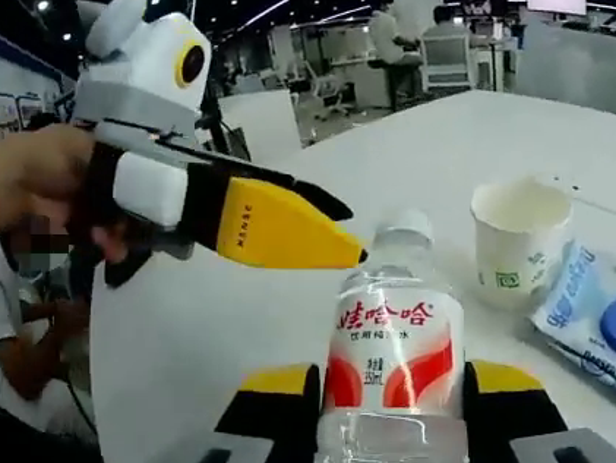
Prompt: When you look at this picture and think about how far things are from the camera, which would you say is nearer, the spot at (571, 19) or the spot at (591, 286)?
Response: The spot at (591, 286)

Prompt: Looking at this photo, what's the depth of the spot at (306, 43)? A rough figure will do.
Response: 5.0 m

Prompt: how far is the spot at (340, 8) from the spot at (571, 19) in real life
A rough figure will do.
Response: 4.3 m

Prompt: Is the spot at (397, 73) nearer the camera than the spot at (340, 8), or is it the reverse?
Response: The spot at (397, 73)

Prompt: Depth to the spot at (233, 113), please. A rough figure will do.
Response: 1.8 m

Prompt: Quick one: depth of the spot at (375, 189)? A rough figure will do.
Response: 0.4 m

